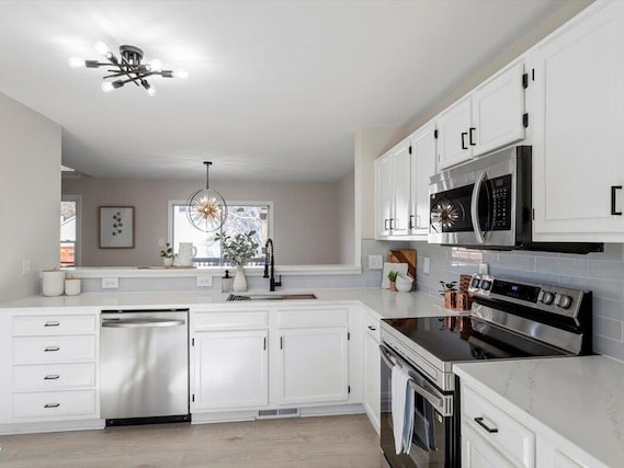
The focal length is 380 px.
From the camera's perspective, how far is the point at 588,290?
5.04 feet

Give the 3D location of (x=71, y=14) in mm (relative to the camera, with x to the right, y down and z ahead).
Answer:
(-1122, -1026, 1798)

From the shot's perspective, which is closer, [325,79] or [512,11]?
[512,11]

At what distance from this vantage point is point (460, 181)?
1911 mm

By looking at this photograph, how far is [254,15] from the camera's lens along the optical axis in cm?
180

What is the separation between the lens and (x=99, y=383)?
104 inches

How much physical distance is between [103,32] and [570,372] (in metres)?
2.55

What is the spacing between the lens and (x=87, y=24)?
187 cm

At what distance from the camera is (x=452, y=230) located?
1.97 m

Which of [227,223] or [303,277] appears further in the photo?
[227,223]

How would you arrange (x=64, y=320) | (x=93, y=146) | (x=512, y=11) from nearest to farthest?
(x=512, y=11)
(x=64, y=320)
(x=93, y=146)

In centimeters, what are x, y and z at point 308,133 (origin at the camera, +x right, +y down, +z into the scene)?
(-3, -102, 387)

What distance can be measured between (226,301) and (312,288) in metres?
0.85

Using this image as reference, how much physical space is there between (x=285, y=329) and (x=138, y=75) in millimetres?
1892

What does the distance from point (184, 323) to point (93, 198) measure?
16.6ft

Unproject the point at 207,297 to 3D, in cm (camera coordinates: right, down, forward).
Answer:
(-81, 49, 297)

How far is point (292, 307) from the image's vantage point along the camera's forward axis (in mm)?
2790

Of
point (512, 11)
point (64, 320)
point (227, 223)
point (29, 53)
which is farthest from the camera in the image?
point (227, 223)

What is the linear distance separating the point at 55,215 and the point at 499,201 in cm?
357

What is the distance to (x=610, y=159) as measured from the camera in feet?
3.67

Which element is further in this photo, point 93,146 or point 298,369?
point 93,146

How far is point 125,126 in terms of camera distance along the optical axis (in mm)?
3630

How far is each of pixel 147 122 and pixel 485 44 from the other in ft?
9.30
